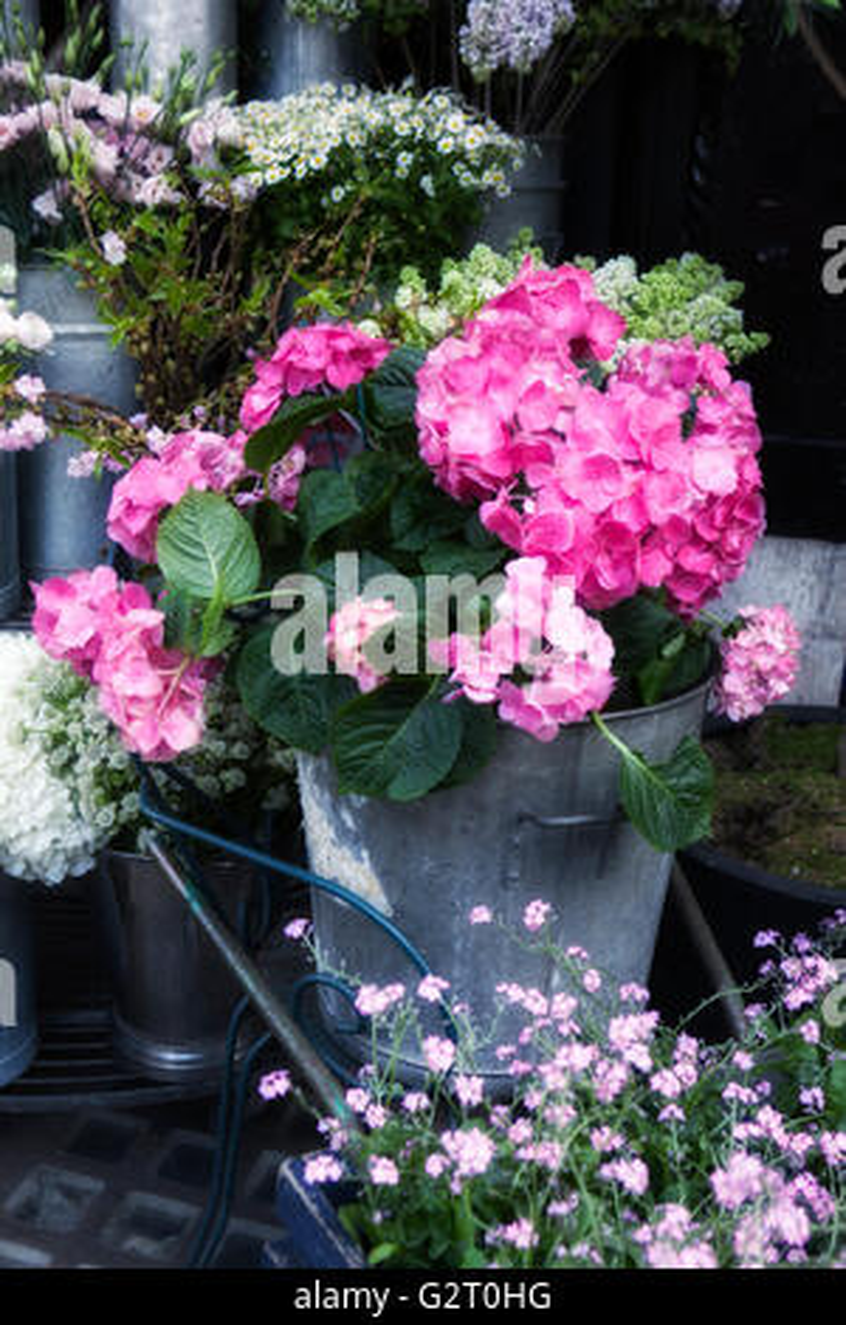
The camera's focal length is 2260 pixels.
[request] Report the depth value at pixel 714,562.
A: 0.4 m B: 1.7 m C: 0.9 m
[reply] B
[request] What distance separates the pink hydrangea flower head at 757,663 from the large green leaf at 396,742?
A: 0.6 m B: 0.4 m
[reply] B
[request] So how far away from us is the pink hydrangea flower head at 757,663 in this picture?
A: 1.8 m B: 3.1 m C: 8.5 m D: 5.1 m
[reply] A
